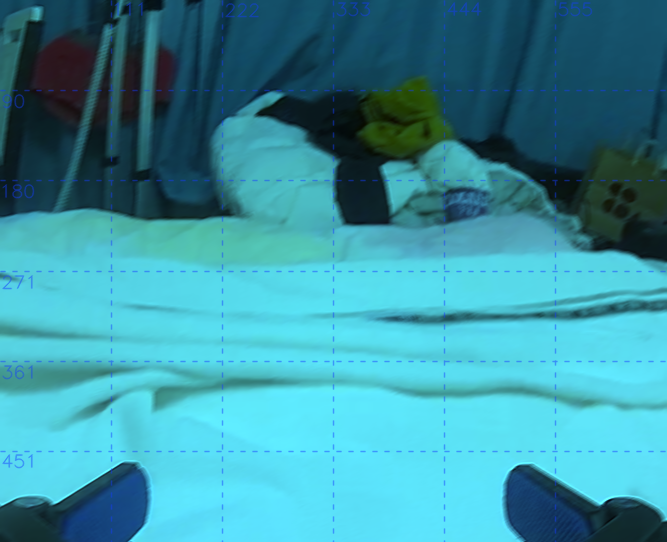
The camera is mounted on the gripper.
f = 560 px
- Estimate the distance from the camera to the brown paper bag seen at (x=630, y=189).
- 4.9 ft.
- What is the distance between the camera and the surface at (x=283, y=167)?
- 4.0 ft.
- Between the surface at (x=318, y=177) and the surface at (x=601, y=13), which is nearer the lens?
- The surface at (x=318, y=177).
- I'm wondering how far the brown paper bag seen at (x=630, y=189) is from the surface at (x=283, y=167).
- 3.4 ft.
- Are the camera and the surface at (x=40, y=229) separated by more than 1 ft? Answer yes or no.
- Yes.
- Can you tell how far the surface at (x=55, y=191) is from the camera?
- 4.9 ft.
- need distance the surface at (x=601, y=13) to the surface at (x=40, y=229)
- 5.7 ft.
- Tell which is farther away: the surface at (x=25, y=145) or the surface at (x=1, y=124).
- The surface at (x=25, y=145).
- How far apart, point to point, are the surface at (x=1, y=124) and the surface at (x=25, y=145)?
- 1.2 ft.
